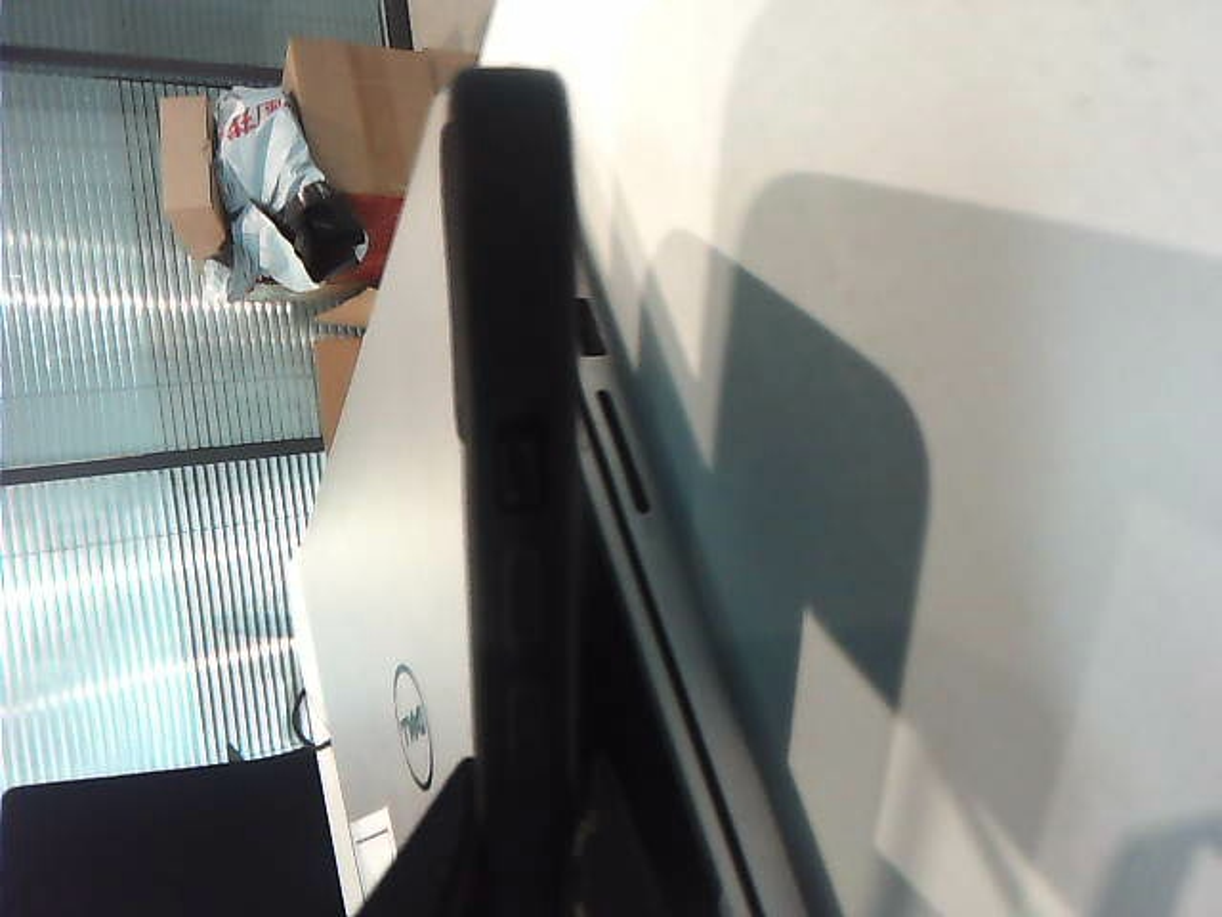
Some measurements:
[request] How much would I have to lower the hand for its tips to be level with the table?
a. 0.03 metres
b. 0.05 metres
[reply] b.
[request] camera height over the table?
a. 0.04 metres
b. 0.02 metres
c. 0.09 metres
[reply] c.
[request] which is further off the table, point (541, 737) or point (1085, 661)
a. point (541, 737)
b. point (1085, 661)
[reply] a.
